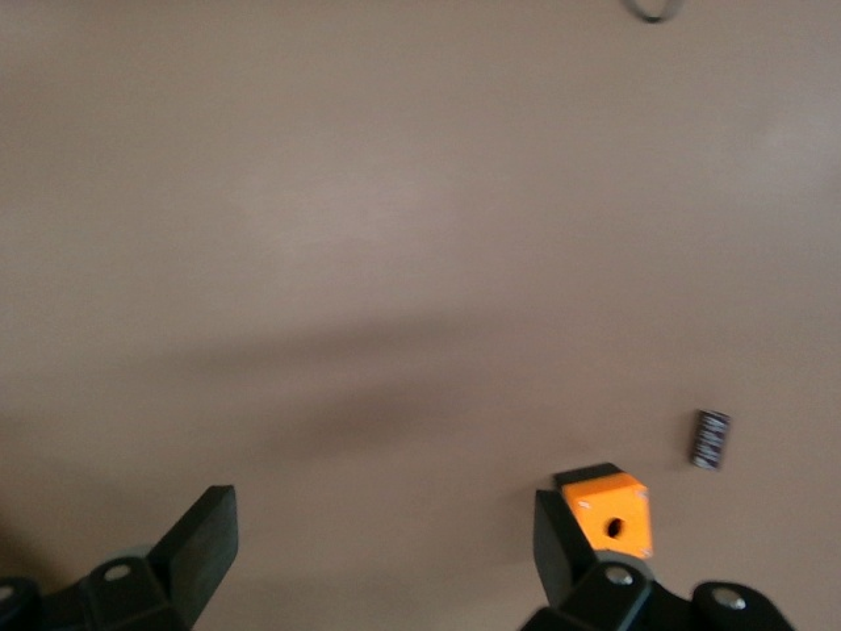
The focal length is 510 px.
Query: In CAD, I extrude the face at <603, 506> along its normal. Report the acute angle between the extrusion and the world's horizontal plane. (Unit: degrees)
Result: 86°
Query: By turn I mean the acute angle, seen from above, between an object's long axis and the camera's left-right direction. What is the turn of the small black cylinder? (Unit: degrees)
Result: 71°
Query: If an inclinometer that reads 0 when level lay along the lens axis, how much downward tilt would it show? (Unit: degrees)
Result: 80°
